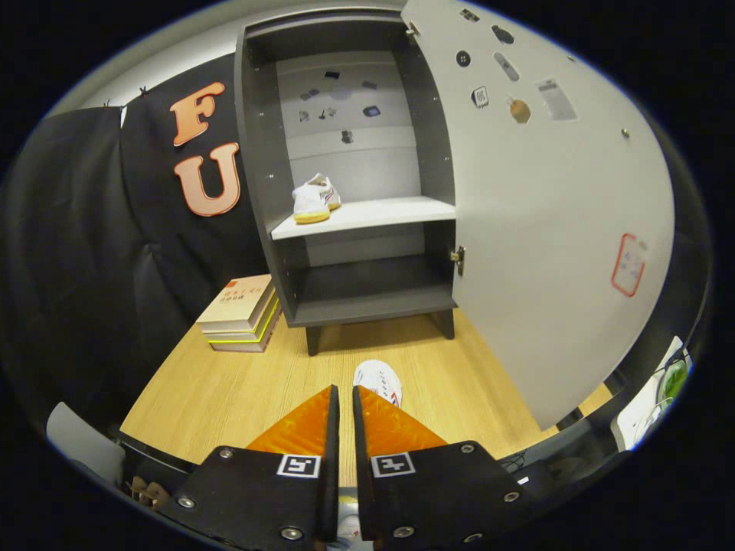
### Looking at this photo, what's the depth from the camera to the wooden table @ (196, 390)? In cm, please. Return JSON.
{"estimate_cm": 39.4}

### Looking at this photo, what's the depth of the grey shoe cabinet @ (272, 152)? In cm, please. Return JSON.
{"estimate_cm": 41.9}

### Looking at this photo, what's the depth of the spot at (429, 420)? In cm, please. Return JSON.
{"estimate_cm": 32.2}

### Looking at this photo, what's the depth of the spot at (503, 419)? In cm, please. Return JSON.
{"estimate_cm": 28.8}

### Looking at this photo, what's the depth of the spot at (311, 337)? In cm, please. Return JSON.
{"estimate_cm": 51.5}

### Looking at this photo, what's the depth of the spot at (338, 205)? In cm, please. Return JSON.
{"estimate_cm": 51.2}

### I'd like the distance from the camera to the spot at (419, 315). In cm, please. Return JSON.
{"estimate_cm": 61.6}

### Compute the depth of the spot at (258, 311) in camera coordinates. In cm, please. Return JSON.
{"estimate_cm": 53.9}

